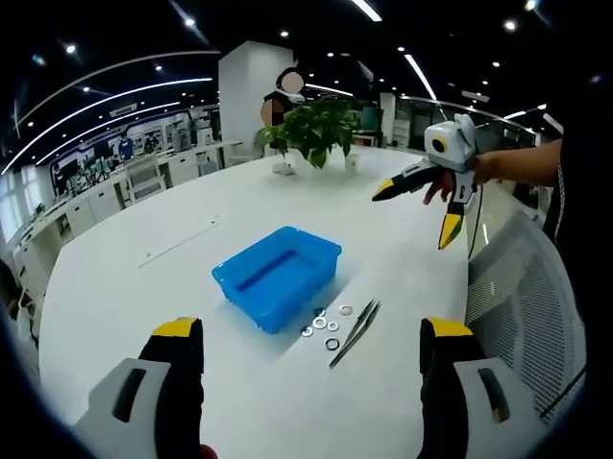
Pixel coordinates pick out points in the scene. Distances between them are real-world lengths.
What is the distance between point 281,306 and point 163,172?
8.889ft

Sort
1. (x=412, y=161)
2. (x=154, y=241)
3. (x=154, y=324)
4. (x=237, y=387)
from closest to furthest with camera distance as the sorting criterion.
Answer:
(x=237, y=387) < (x=154, y=324) < (x=154, y=241) < (x=412, y=161)

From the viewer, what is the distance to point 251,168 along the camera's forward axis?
1.026m

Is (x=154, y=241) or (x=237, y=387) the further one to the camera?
(x=154, y=241)

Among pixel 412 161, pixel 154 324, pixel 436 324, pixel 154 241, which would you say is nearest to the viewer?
pixel 436 324

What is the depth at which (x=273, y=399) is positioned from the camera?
0.519 ft

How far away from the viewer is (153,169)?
6.315ft

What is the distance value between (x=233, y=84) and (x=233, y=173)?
10.301 feet

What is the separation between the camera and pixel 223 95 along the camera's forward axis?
9.942ft

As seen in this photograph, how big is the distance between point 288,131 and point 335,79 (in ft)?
15.962

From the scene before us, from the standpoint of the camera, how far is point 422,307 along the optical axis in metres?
0.253

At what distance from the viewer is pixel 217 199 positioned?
656 mm

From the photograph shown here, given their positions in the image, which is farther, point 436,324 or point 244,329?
point 244,329

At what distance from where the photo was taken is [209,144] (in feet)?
9.847

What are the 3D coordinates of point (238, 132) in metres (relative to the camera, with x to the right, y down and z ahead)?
(-1.215, -1.740, 3.193)

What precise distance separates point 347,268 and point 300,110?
25.85 inches

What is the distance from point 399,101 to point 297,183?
6.623m

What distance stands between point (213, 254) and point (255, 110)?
3.314 metres

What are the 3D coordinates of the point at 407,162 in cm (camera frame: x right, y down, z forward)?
(66.2, -44.0, 116.4)

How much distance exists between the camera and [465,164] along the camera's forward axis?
212 millimetres

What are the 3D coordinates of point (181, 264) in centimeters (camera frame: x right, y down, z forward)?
(-25.8, 7.1, 35.6)

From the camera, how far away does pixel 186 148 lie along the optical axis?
8.884 feet

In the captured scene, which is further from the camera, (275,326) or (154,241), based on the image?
(154,241)
